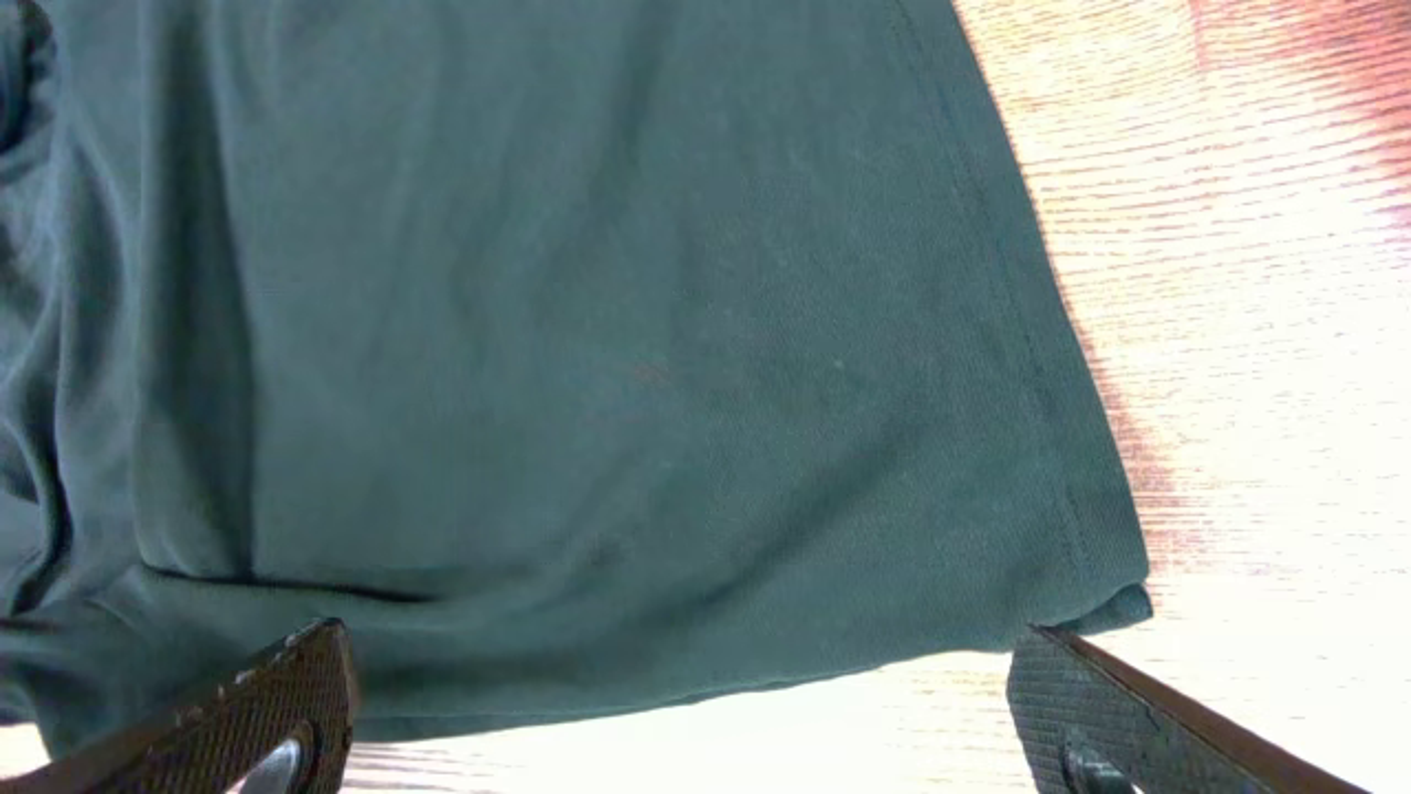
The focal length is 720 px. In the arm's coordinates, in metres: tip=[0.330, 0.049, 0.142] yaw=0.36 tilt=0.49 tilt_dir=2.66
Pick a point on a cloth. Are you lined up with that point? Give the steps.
Cloth: pixel (541, 356)
Where the gripper would land: (855, 472)
Offset right in the image ≈ -0.122 m
Offset up in the image ≈ 0.037 m
Image right, in the arm's axes = (cos(yaw), sin(yaw)) = (cos(0.36), sin(0.36)) = (0.936, 0.352)
Image up, in the arm's axes = (-sin(yaw), cos(yaw)) = (-0.352, 0.936)
Move = offset right × image right + offset up × image up = -0.122 × (0.936, 0.352) + 0.037 × (-0.352, 0.936) = (-0.127, -0.008) m
New position = tip + move = (0.330, 0.049) + (-0.127, -0.008) = (0.203, 0.041) m
Length of the move = √((-0.127)² + (-0.008)²) = 0.127 m
Lined up (within 0.02 m)? 0.127 ≥ 0.02, so no
